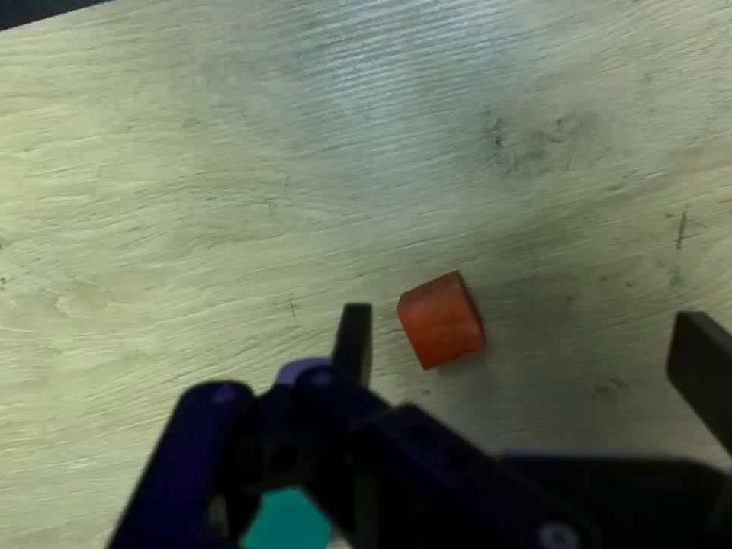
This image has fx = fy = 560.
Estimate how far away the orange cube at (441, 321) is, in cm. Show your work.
Actual span ≈ 4.2 cm
Edges: (407, 337), (476, 306)
Apparent span = √((476 - 407)² + (337 - 306)²) = 76 px
Distance = focal length · actual span / apparent span = 560 · 4.2 / 76 = 30.9 cm
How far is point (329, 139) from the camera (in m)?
0.33
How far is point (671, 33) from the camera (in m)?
0.31
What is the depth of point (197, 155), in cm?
34.0
